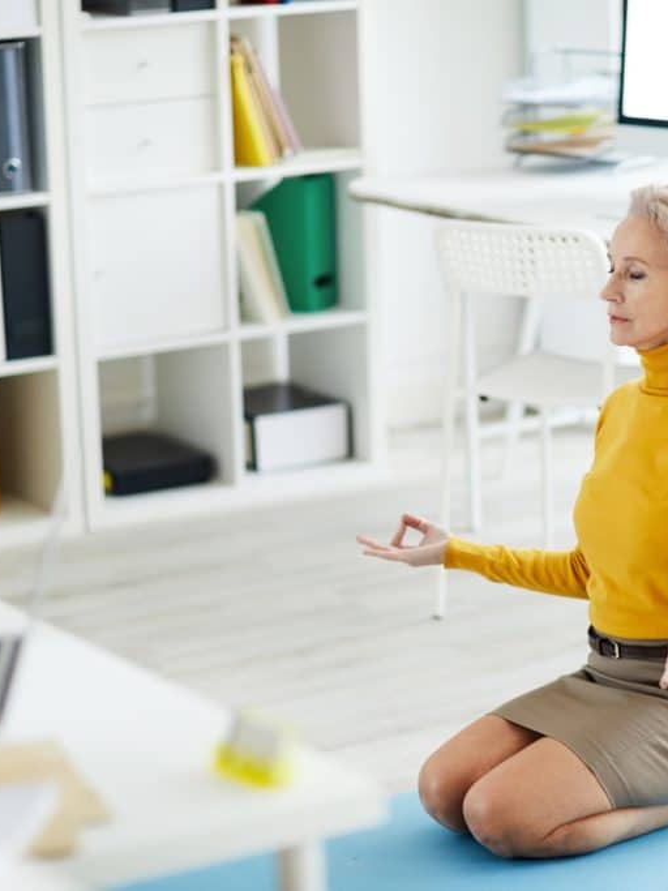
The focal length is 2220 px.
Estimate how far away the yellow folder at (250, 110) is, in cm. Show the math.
Edge pixels: (238, 52), (249, 168)
Physical span ~ 25.4 cm
Span in pixels = sqrt((249 - 238)**2 + (168 - 52)**2) = 117 px
Depth = focal length * physical span / span in pixels = 2220 * 25.4 / 117 = 481.9 cm
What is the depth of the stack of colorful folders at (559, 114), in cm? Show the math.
Edge pixels: (502, 117), (615, 117)
Physical span ~ 24.7 cm
Span in pixels = 615 - 502 = 113 px
Depth = focal length * physical span / span in pixels = 2220 * 24.7 / 113 = 485.3 cm
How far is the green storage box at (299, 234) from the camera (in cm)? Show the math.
Edge pixels: (291, 176), (303, 313)
Physical span ~ 31.1 cm
Span in pixels = sqrt((303 - 291)**2 + (313 - 176)**2) = 138 px
Depth = focal length * physical span / span in pixels = 2220 * 31.1 / 138 = 500.3 cm
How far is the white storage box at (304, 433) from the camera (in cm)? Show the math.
Edge pixels: (245, 427), (351, 427)
Physical span ~ 24.0 cm
Span in pixels = 351 - 245 = 106 px
Depth = focal length * physical span / span in pixels = 2220 * 24.0 / 106 = 502.6 cm
